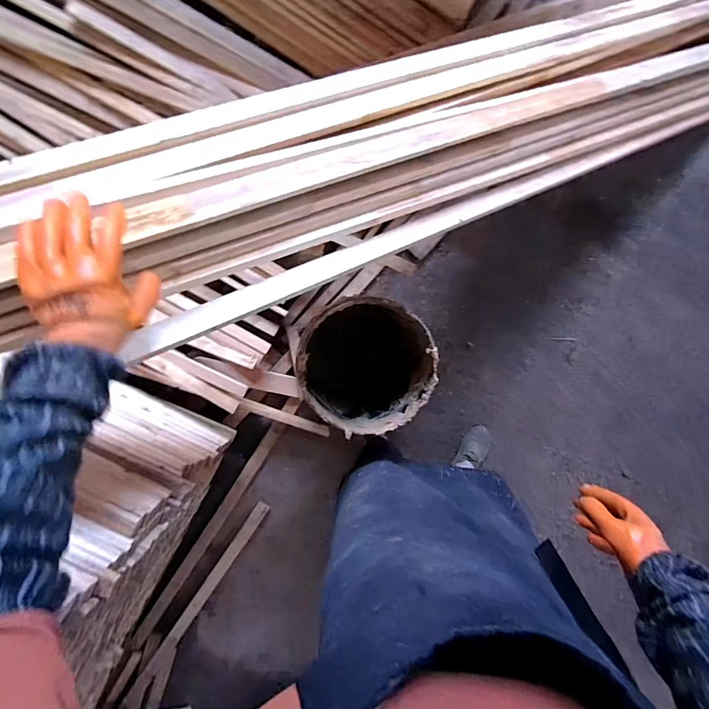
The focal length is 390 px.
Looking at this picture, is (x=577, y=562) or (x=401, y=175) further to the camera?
(x=577, y=562)

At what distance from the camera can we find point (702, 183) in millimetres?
1313

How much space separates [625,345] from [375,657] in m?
1.364

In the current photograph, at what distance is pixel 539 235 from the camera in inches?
47.00

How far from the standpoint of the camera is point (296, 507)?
51.50 inches

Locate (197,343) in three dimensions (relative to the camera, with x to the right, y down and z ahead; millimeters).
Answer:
(-431, -31, 1059)

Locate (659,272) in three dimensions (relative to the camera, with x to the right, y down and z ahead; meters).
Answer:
(0.952, -0.256, 1.205)

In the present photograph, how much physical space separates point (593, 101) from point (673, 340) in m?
0.838

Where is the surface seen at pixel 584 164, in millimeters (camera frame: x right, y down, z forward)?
(551, -454, 922)

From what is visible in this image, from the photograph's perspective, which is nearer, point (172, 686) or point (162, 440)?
point (162, 440)

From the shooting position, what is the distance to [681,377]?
1285 mm

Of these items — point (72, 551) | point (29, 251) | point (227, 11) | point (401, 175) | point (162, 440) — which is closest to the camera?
point (29, 251)

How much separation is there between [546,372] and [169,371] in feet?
3.809

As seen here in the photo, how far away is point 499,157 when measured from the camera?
779 millimetres

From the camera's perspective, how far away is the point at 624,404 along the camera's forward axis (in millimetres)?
1310

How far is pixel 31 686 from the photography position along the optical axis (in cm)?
20.6

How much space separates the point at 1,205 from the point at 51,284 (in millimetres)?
242

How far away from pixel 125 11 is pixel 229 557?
163.9 cm

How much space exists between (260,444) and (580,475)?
1100 millimetres

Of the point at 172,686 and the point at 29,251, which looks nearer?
the point at 29,251

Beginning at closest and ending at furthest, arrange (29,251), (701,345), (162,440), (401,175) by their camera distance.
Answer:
(29,251) < (401,175) < (162,440) < (701,345)

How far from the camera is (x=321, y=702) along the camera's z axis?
217 millimetres

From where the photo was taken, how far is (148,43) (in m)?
1.050
